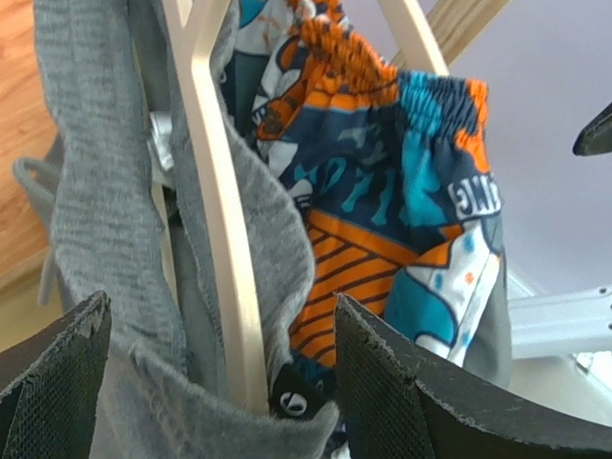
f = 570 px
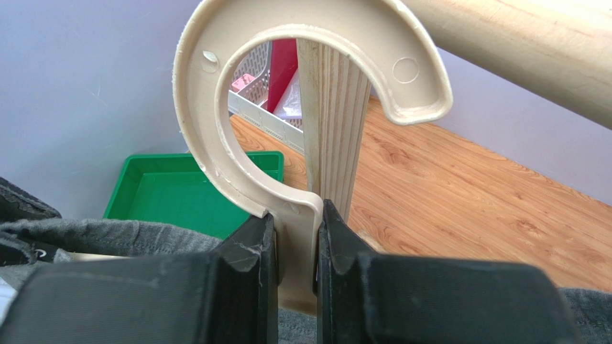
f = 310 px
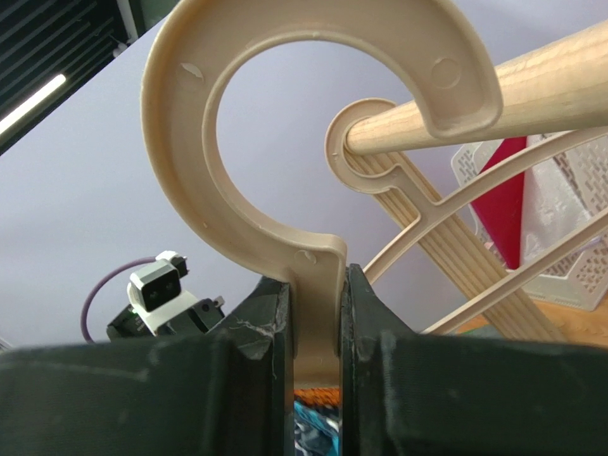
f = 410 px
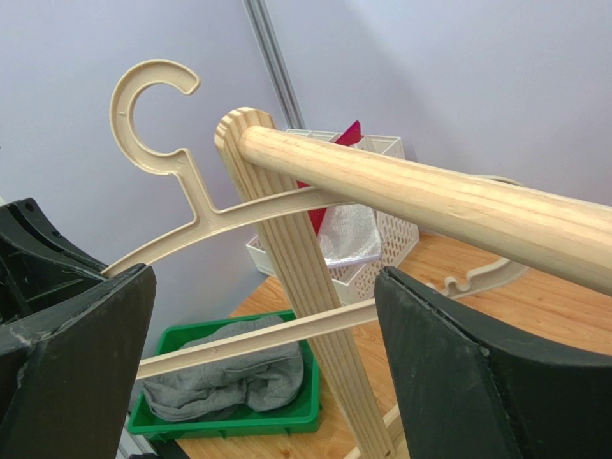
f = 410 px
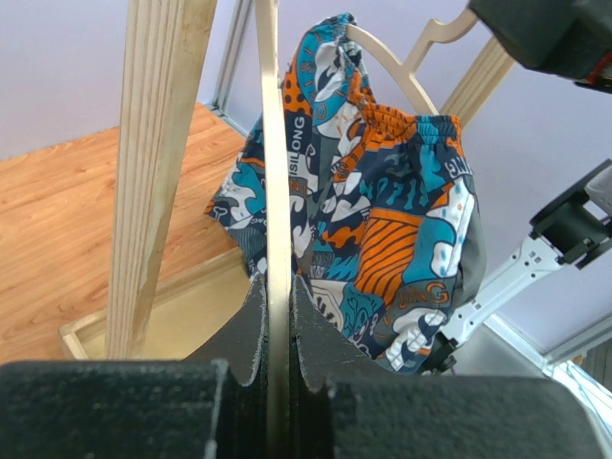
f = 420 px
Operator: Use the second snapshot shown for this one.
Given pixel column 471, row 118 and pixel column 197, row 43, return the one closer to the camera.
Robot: pixel column 197, row 43
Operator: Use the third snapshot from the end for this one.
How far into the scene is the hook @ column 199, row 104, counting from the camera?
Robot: 10.1 cm
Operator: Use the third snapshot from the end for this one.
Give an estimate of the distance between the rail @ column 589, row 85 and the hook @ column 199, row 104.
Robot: 9.8 cm
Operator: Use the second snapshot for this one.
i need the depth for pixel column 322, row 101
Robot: 17.1 cm
